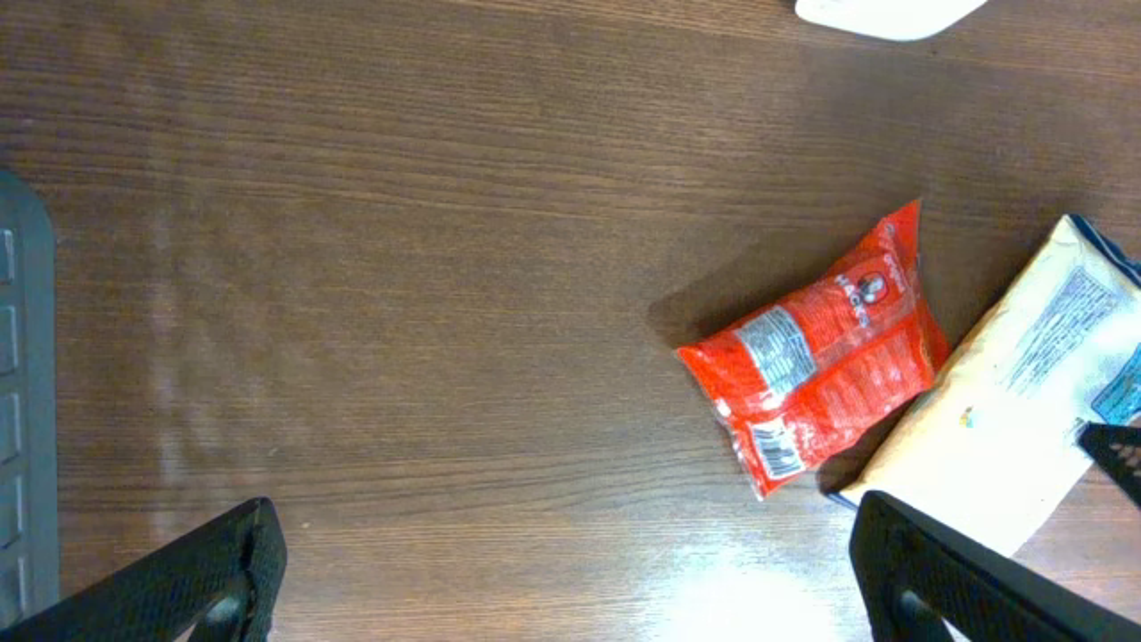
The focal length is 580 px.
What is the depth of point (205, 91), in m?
0.281
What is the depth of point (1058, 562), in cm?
41.5
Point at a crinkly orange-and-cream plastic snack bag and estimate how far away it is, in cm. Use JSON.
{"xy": [822, 362], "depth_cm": 31.8}
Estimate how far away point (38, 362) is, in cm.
26.7
